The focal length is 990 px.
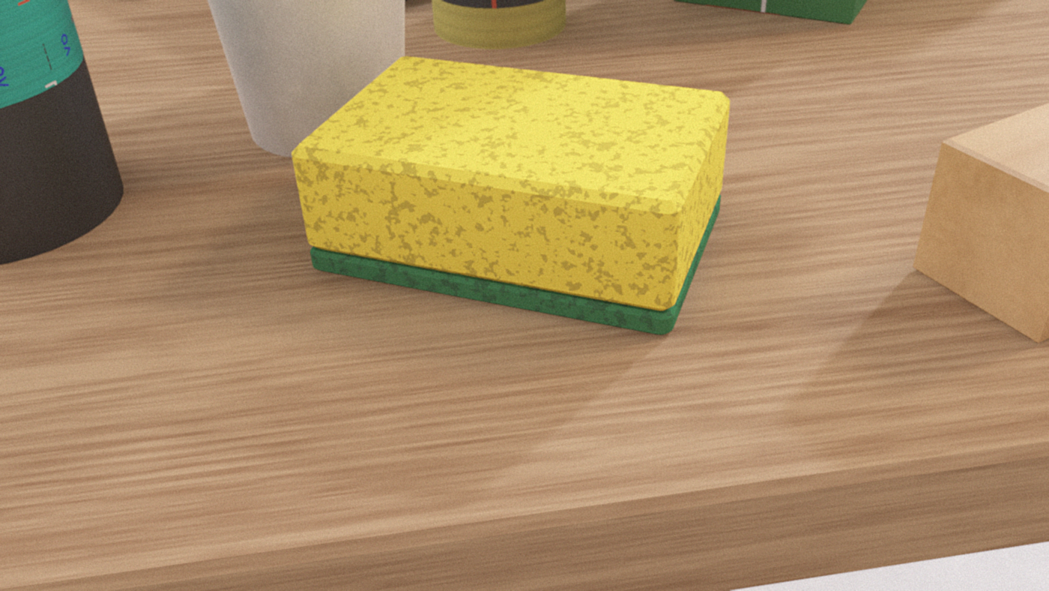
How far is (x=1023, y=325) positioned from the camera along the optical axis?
215mm

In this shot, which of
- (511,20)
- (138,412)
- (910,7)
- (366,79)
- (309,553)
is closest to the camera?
(309,553)

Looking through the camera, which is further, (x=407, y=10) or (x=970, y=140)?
(x=407, y=10)

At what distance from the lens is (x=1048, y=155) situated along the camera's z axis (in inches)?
8.27

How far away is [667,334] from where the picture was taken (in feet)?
0.72

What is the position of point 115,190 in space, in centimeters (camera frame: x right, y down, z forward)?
(-11.3, -2.9, 27.4)

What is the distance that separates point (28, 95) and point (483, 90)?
0.11 metres

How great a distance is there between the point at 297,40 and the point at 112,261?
0.250ft

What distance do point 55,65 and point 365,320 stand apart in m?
0.10

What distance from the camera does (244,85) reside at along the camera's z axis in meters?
0.29

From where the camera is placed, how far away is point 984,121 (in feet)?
0.99

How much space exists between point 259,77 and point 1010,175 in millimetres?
194

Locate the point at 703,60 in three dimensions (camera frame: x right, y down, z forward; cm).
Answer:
(6.2, -8.2, 34.6)

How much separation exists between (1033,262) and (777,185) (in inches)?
3.10

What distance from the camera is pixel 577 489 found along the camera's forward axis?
18.4 cm

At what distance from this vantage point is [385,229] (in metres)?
0.23

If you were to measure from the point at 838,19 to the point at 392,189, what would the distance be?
0.22 m

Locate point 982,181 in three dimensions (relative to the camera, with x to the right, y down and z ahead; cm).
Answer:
(9.8, -2.4, 21.2)

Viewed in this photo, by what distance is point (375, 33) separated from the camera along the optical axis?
0.28 m

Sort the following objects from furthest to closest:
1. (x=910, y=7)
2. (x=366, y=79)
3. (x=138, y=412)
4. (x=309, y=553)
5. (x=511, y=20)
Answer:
(x=910, y=7) > (x=511, y=20) > (x=366, y=79) > (x=138, y=412) > (x=309, y=553)

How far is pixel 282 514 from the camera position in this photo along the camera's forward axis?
0.18 meters

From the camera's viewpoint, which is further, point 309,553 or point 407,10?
point 407,10
